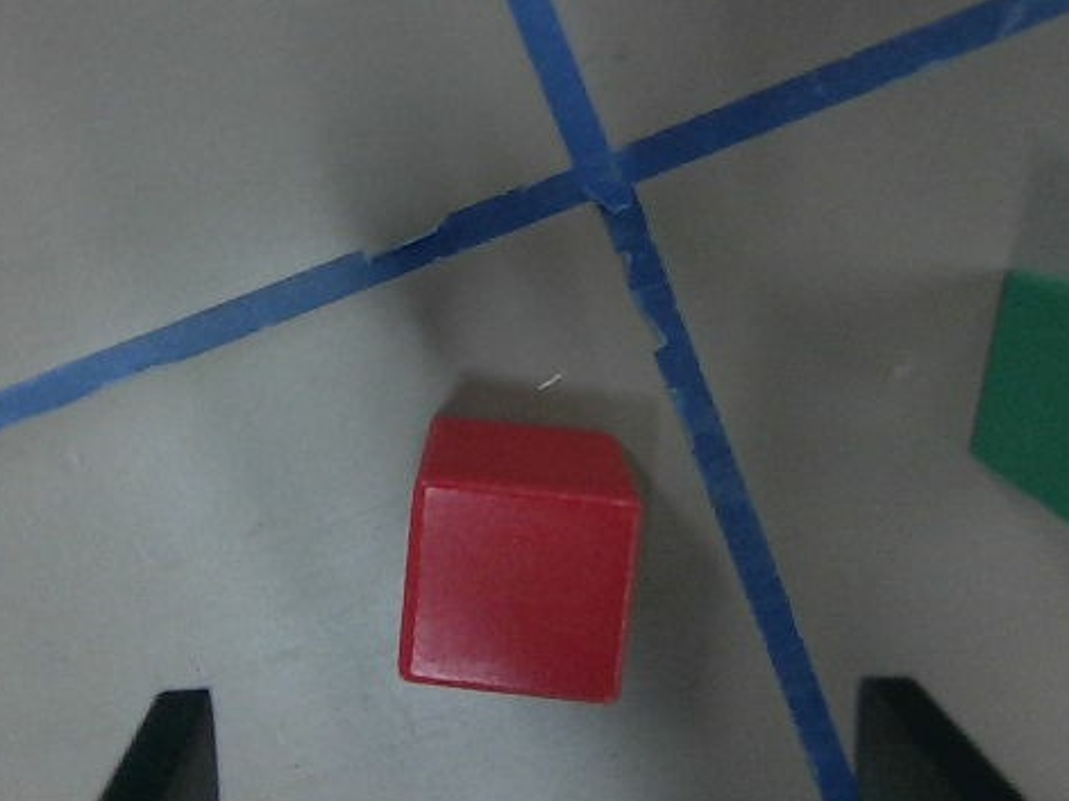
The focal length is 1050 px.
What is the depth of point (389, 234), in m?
0.263
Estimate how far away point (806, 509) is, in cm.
27.2
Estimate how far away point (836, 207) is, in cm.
25.6
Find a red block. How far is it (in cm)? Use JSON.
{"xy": [527, 509], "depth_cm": 22.5}
